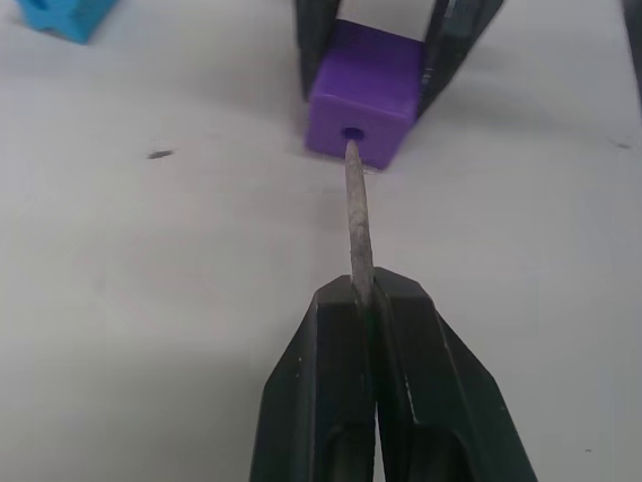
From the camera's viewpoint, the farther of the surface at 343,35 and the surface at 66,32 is the surface at 66,32.
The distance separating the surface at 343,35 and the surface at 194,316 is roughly 0.092 metres.
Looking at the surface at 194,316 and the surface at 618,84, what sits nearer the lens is the surface at 194,316.
